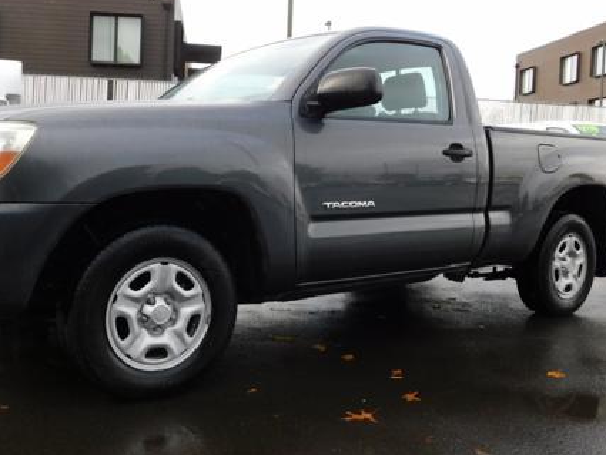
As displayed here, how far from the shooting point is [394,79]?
4.33 metres

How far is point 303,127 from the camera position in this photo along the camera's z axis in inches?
144

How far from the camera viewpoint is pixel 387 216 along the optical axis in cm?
402

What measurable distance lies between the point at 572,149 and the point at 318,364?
2.54 metres

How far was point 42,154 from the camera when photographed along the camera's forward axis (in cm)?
294

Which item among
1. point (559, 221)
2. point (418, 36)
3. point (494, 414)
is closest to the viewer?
point (494, 414)

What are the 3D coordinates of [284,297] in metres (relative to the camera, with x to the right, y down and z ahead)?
(-0.10, 0.37, 3.77)

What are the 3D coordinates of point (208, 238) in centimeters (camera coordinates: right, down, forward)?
(-49, 6, 367)

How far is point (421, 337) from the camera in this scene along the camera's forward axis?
4.88m

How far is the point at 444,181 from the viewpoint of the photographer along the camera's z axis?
14.1 feet

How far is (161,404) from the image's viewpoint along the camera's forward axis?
3.34 m

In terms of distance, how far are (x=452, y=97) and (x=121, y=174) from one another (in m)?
2.33

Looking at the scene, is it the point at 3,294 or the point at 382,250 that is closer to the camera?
the point at 3,294

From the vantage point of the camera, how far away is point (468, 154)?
444 centimetres

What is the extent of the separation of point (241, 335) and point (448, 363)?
1.33 meters

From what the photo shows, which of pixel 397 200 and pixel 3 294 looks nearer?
pixel 3 294

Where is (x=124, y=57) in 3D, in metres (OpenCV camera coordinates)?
(-5.95, -5.67, 23.26)

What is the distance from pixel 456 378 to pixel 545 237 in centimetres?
172

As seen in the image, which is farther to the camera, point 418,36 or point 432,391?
point 418,36

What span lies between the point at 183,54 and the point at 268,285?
2571cm

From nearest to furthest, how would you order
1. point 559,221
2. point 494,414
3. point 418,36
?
point 494,414 < point 418,36 < point 559,221

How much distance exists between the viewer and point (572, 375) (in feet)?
13.7

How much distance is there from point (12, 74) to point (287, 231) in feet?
32.8
